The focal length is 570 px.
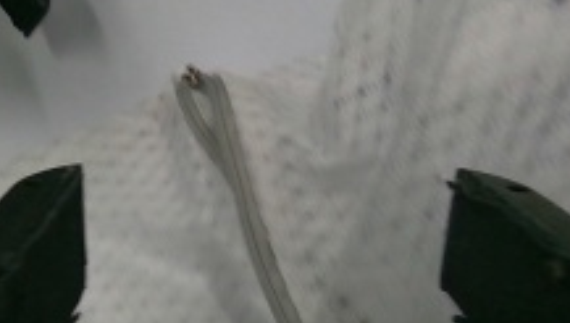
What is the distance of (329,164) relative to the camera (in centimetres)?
18.0

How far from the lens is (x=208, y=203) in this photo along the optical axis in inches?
6.75

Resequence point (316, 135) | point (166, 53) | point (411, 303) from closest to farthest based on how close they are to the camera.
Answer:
point (411, 303) < point (316, 135) < point (166, 53)

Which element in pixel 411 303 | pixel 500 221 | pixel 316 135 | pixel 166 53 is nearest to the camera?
pixel 500 221

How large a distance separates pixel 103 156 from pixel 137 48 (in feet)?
0.184

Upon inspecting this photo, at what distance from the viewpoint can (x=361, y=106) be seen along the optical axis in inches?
7.18

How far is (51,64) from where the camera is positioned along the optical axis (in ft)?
0.700

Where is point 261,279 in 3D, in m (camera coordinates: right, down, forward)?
(-0.007, 0.033, 0.158)

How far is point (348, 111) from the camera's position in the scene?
7.26 inches

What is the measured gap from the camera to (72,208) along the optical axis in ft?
0.276

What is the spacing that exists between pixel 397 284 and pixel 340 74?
0.072m

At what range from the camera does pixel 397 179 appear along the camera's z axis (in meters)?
0.166

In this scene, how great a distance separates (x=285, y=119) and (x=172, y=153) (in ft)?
0.129

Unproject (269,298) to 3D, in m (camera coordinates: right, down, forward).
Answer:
(-0.005, 0.037, 0.155)

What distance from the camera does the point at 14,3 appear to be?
0.610ft

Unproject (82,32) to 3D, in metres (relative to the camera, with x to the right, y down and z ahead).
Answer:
(-0.082, -0.053, 0.224)

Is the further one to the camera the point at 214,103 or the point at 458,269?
the point at 214,103

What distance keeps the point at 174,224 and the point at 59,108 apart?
7.1 centimetres

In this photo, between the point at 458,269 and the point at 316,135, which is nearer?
the point at 458,269

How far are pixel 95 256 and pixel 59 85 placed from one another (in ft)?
0.255

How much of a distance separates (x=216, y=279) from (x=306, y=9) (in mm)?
122

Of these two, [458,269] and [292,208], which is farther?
[292,208]

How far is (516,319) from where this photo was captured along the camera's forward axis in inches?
3.44
